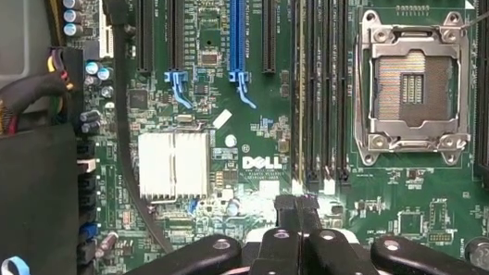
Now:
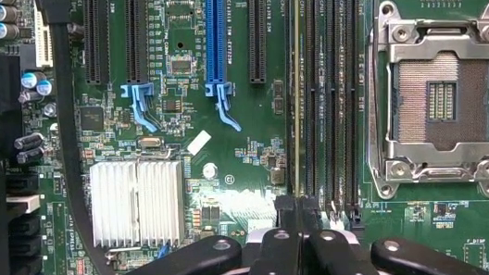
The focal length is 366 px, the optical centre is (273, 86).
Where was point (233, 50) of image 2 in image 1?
[250, 47]
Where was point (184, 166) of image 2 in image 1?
[210, 137]
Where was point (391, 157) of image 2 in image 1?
[372, 132]
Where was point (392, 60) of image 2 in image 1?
[373, 56]
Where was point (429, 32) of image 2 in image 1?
[402, 35]
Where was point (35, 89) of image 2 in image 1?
[96, 75]
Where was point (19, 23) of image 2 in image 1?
[84, 24]
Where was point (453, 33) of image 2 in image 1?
[421, 36]
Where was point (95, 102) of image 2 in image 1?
[141, 86]
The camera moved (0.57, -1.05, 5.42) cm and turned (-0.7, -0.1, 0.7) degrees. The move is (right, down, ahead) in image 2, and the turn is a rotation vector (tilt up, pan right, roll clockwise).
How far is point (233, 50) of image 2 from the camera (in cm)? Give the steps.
Match in image 1: (250, 47)
Lens distortion: small
Corrected for the turn = (250, 47) rotated by (0.7, 0.1, -0.7) degrees = (250, 43)
Parallax in x = 250 - 233 = 17 px
Pixels from centre = 250 - 273 = -23 px
Depth = (focal length * move right - pixels from centre * move ahead) / parallax = (366 * 0.57 - (-23) * 5.42) / 17 = (208.62 - (-124.66)) / 17 = 333.28 / 17 = 19.6 cm
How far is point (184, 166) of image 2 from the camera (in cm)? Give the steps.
Match in image 1: (210, 137)
Lens distortion: small
Corrected for the turn = (210, 137) rotated by (0.7, 0.1, -0.7) degrees = (211, 133)
Parallax in y = 133 - 166 = -33 px
Pixels from centre = 133 - 86 = 47 px
Depth = (focal length * move down - pixels from centre * move ahead) / parallax = (366 * (-1.05) - 47 * 5.42) / (-33) = (-384.3 - 254.74) / (-33) = -639.04 / (-33) = 19.4 cm
